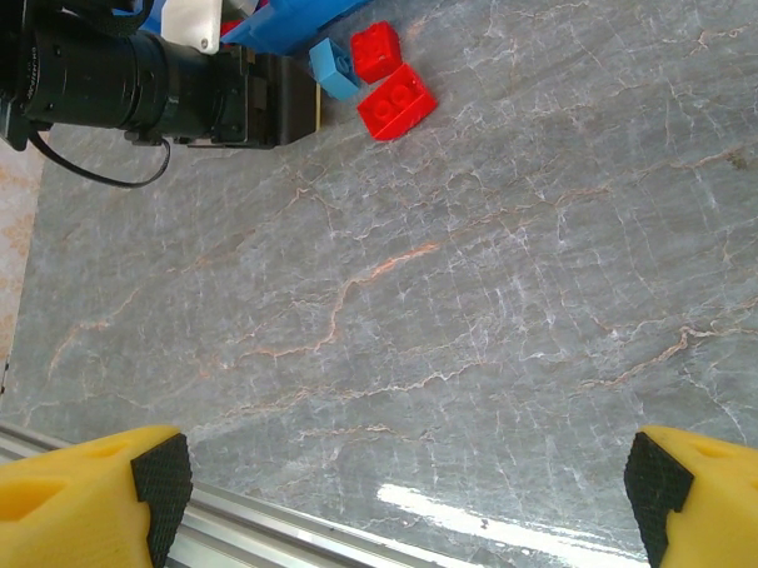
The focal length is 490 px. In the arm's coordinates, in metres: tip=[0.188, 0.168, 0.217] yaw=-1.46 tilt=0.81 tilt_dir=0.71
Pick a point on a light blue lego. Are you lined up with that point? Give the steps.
Light blue lego: pixel (332, 64)
Where the gripper would land if lowered straight down: (599, 388)
Error right in the picture: about -0.163 m
Error up in the picture: about 0.229 m
Picture right, in the arm's axes = (cos(yaw), sin(yaw)) = (cos(-1.46), sin(-1.46)) = (0.111, -0.994)
Picture up, in the arm's axes = (-sin(yaw), cos(yaw)) = (0.994, 0.111)
Move = error right * picture right + error up * picture up = -0.163 * (0.111, -0.994) + 0.229 * (0.994, 0.111) = (0.210, 0.187) m
Target = tip + move = (0.188, 0.168) + (0.210, 0.187) = (0.398, 0.355) m
Length of the move = sqrt(0.210^2 + 0.187^2) = 0.281 m
Lined up (within 0.02 m)? 0.281 >= 0.02, so no
